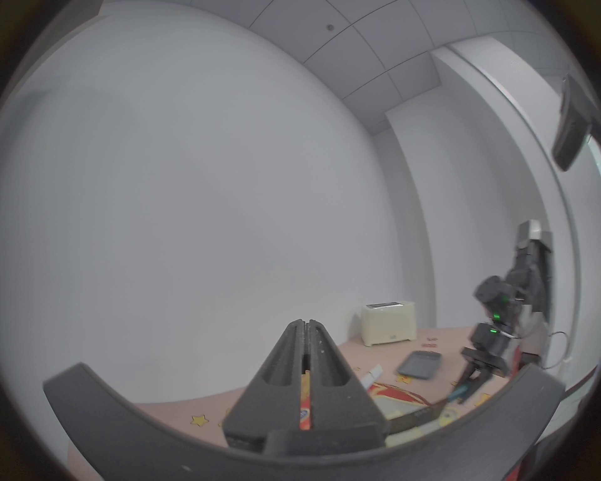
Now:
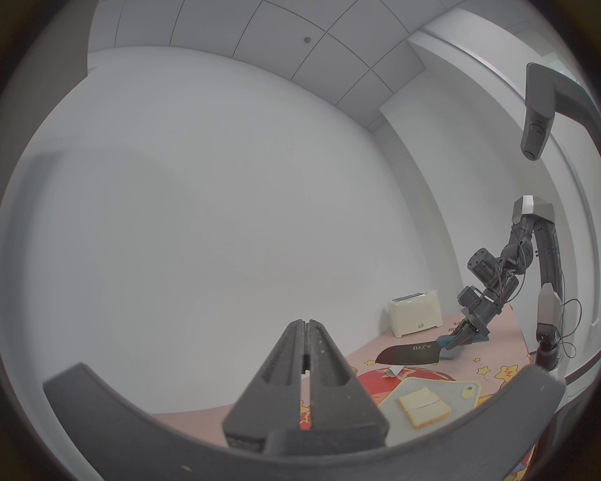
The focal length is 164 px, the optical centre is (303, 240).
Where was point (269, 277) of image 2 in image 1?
[236, 259]
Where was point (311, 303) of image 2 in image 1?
[279, 296]
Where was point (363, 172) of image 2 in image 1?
[358, 171]
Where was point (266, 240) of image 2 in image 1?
[240, 217]
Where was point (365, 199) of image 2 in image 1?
[355, 198]
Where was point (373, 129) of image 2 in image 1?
[375, 134]
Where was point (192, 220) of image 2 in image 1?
[159, 179]
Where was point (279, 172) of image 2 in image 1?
[269, 148]
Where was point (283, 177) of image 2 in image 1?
[272, 154]
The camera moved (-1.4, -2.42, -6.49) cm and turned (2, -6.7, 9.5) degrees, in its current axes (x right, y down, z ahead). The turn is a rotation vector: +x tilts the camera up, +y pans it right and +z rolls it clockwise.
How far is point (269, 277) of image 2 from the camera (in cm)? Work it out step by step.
Match in image 1: (236, 259)
Lens distortion: small
Corrected for the turn = (236, 259) rotated by (-2, 6.7, -9.5) degrees = (261, 273)
Shift in x = 261 − 269 = -8 px, too small to triangulate
Depth by eye ≈ 50.6 cm
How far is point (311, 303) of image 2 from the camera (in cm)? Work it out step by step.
Match in image 1: (279, 296)
Lens distortion: small
Corrected for the turn = (279, 296) rotated by (-2, 6.7, -9.5) degrees = (308, 304)
Shift in x = 308 − 311 = -3 px, too small to triangulate
Depth by eye ≈ 55.6 cm
